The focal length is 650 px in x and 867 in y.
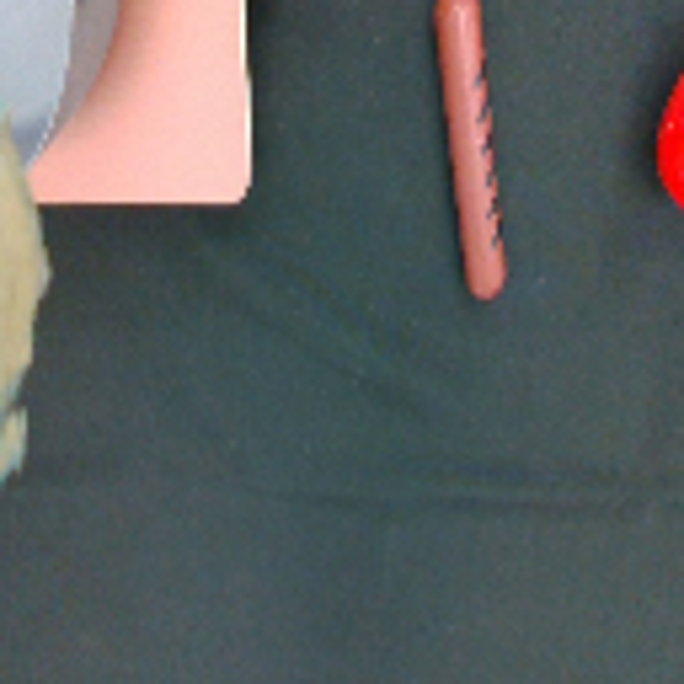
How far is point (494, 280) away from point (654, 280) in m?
0.091

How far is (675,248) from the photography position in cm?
34.5

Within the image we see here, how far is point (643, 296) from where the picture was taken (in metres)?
0.350

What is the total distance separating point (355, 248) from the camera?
32.8 cm

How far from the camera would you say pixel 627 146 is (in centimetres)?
33.1

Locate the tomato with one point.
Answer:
[670,146]

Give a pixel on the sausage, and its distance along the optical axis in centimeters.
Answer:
(472, 146), 31.6 centimeters

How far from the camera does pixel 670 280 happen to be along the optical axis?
34.9 centimetres

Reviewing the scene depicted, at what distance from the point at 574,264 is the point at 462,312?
6.2 centimetres

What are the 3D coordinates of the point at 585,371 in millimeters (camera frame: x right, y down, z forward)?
(135, 10, 362)

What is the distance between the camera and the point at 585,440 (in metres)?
0.372

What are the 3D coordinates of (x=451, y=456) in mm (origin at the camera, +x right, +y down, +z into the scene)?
(64, 47, 374)

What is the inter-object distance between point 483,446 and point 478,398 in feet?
0.075

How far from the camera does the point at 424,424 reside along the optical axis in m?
0.367

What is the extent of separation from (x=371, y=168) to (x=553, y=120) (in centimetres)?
9.1

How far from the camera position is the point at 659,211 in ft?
1.116
